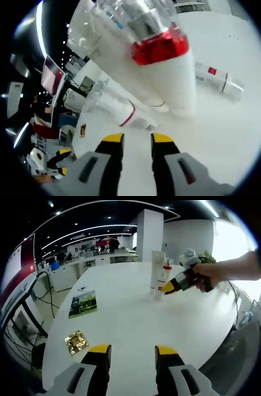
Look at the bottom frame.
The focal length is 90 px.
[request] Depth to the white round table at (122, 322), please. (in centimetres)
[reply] Roughly 24.6 centimetres
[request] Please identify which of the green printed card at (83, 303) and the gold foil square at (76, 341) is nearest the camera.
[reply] The gold foil square
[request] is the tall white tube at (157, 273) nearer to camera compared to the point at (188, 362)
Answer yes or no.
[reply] No
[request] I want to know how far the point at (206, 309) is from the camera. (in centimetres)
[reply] Roughly 30.1 centimetres
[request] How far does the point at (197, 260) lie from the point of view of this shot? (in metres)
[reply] Roughly 0.190 metres
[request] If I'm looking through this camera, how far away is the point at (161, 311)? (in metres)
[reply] Roughly 0.289 metres
